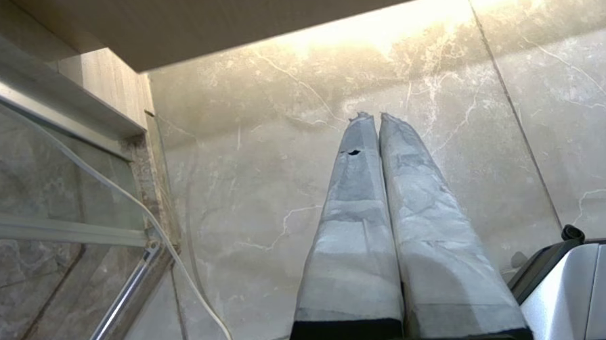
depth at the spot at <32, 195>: 43.8 cm
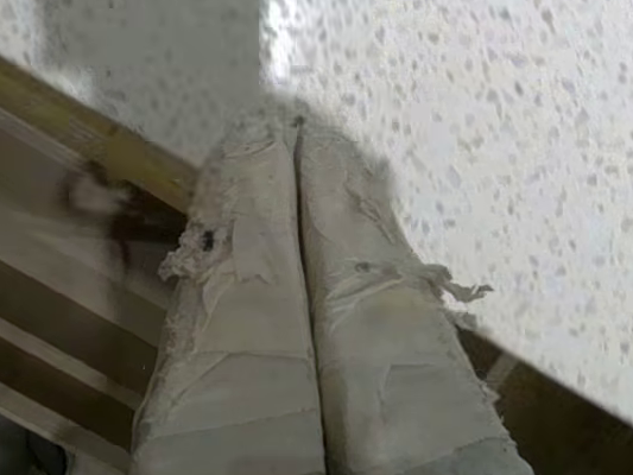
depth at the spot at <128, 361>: 77.6 cm
